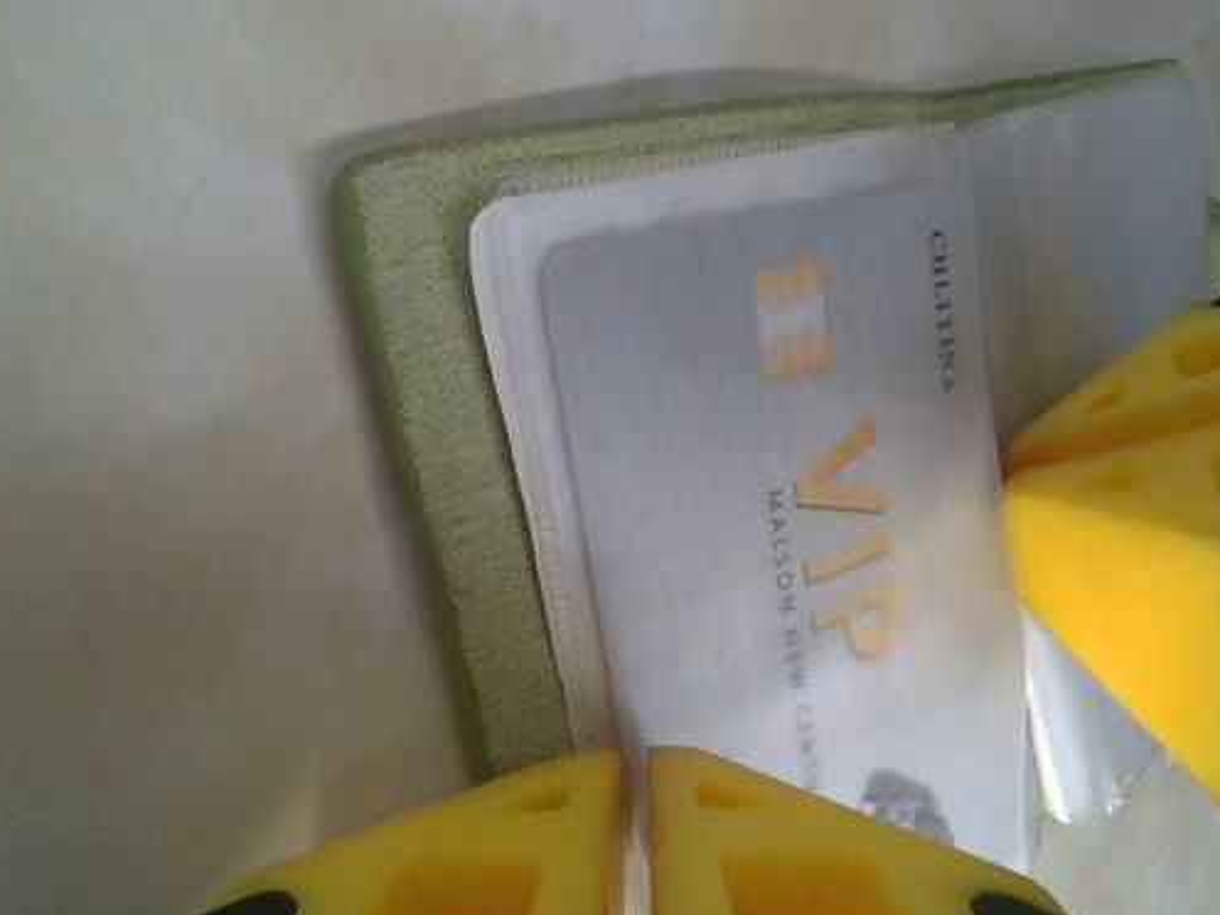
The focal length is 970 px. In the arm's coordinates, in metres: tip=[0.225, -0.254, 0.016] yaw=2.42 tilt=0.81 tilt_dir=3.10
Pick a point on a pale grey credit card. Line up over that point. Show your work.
Pale grey credit card: at (773, 402)
Spot straight below the gripper: (606, 783)
Offset right in the picture ≈ 0.013 m
Offset up in the picture ≈ 0.038 m
Picture right, in the arm's axes = (cos(yaw), sin(yaw)) = (cos(2.42), sin(2.42)) = (-0.751, 0.661)
Picture up, in the arm's axes = (-sin(yaw), cos(yaw)) = (-0.661, -0.751)
Move = offset right × picture right + offset up × picture up = 0.013 × (-0.751, 0.661) + 0.038 × (-0.661, -0.751) = (-0.035, -0.020) m
Goal = tip + move = (0.225, -0.254) + (-0.035, -0.020) = (0.190, -0.274) m
Length of the move = √((-0.035)² + (-0.020)²) = 0.040 m
Lined up before moving (within 0.02 m)? 0.040 ≥ 0.02, so no
